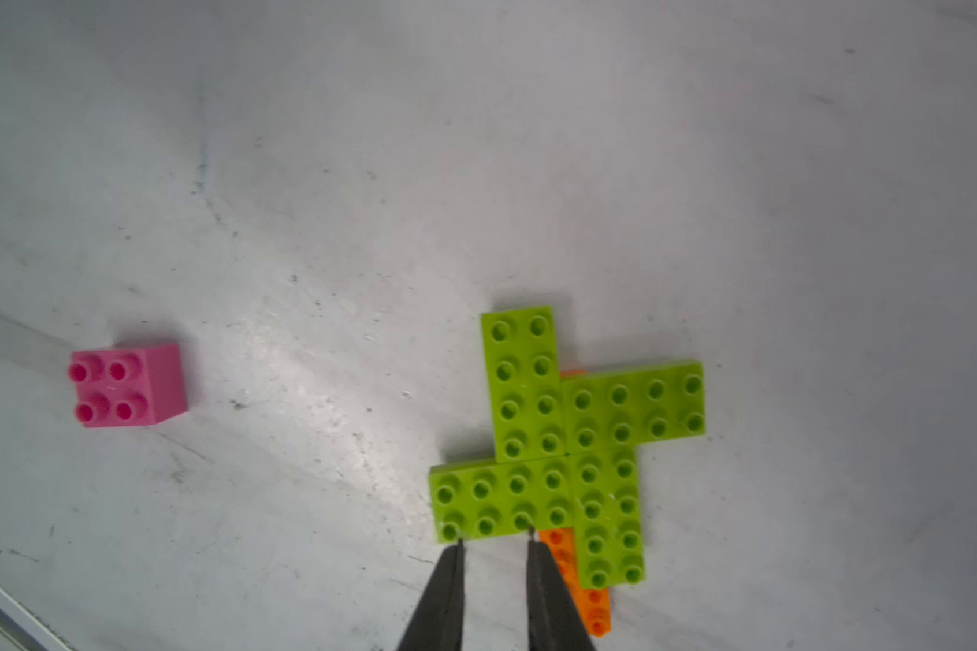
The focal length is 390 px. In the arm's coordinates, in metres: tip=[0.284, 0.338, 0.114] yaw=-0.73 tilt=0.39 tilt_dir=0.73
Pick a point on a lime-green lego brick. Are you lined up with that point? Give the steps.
Lime-green lego brick: pixel (520, 340)
Going straight down, the gripper lands at: (495, 454)
Offset right in the picture ≈ 0.010 m
Offset up in the picture ≈ 0.047 m
Picture right, in the arm's axes = (cos(yaw), sin(yaw)) = (cos(-0.73), sin(-0.73)) = (0.745, -0.667)
Picture up, in the arm's axes = (-sin(yaw), cos(yaw)) = (0.667, 0.745)
Move = offset right · picture right + offset up · picture up = 0.010 · (0.745, -0.667) + 0.047 · (0.667, 0.745) = (0.039, 0.028) m
New position = tip + move = (0.284, 0.338) + (0.039, 0.028) = (0.323, 0.366) m
Distance to move = √(0.039² + 0.028²) = 0.048 m
Lined up (within 0.02 m)? 0.048 ≥ 0.02, so no
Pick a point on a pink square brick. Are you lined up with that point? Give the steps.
Pink square brick: pixel (127, 381)
Going straight down, the gripper lands at: (495, 454)
Offset right in the picture ≈ -0.158 m
Offset up in the picture ≈ 0.029 m
Picture right, in the arm's axes = (cos(yaw), sin(yaw)) = (cos(-0.73), sin(-0.73)) = (0.745, -0.667)
Picture up, in the arm's axes = (-sin(yaw), cos(yaw)) = (0.667, 0.745)
Move = offset right · picture right + offset up · picture up = -0.158 · (0.745, -0.667) + 0.029 · (0.667, 0.745) = (-0.098, 0.127) m
New position = tip + move = (0.284, 0.338) + (-0.098, 0.127) = (0.186, 0.465) m
Distance to move = √((-0.098)² + 0.127²) = 0.160 m
Lined up (within 0.02 m)? 0.160 ≥ 0.02, so no
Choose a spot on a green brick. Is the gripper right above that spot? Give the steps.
Green brick: pixel (605, 472)
Going straight down, the gripper lands at: (495, 454)
Offset right in the picture ≈ 0.049 m
Offset up in the picture ≈ -0.008 m
Picture right, in the arm's axes = (cos(yaw), sin(yaw)) = (cos(-0.73), sin(-0.73)) = (0.745, -0.667)
Picture up, in the arm's axes = (-sin(yaw), cos(yaw)) = (0.667, 0.745)
Move = offset right · picture right + offset up · picture up = 0.049 · (0.745, -0.667) + (-0.008) · (0.667, 0.745) = (0.031, -0.039) m
New position = tip + move = (0.284, 0.338) + (0.031, -0.039) = (0.315, 0.299) m
Distance to move = √(0.031² + (-0.039)²) = 0.050 m
Lined up (within 0.02 m)? 0.050 ≥ 0.02, so no
